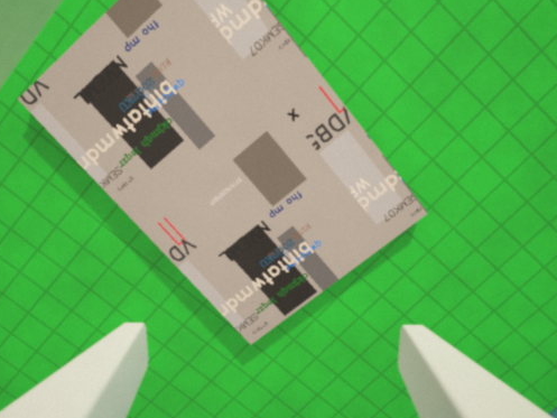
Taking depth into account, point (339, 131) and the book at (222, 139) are 8 centimetres apart.
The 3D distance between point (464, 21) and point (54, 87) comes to 29 centimetres.
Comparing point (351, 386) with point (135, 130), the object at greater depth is point (351, 386).
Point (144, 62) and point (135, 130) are 5 centimetres apart.
